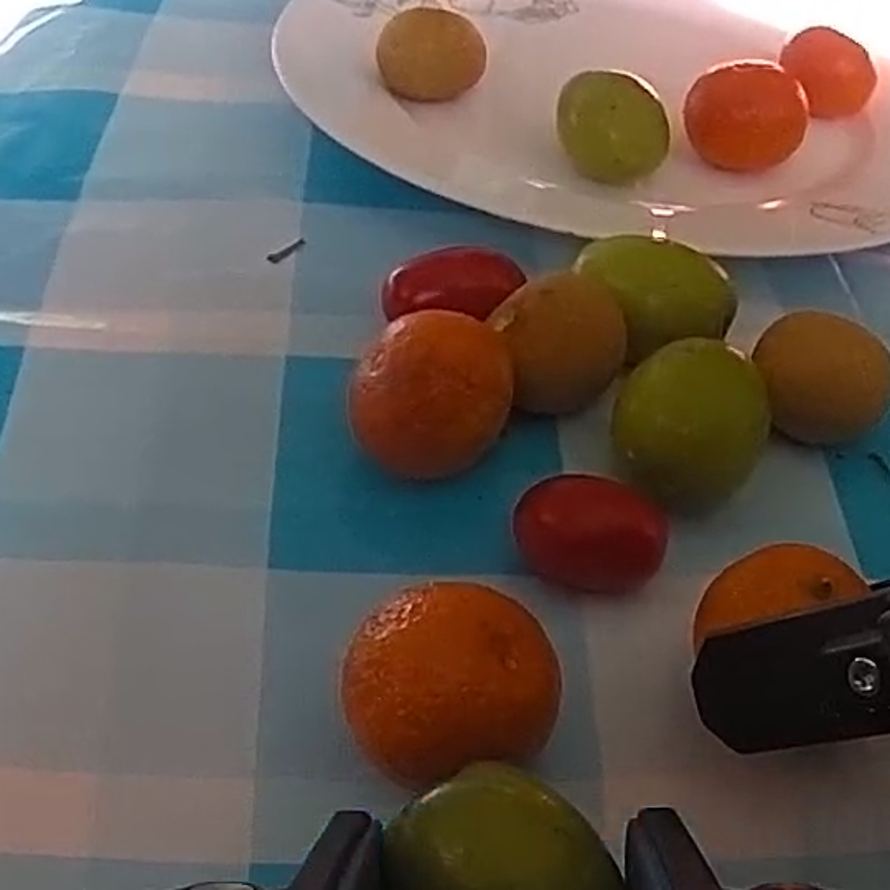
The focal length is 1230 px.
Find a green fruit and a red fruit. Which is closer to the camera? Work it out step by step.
Green fruit: at (498, 874), depth: about 14.1 cm
Red fruit: at (580, 531), depth: about 21.8 cm
Depths: 14.1 < 21.8
Closer: green fruit
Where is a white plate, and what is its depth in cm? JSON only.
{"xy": [562, 10], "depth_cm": 38.4}
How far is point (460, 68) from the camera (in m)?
0.32
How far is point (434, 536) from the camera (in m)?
0.23
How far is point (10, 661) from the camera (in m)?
0.20
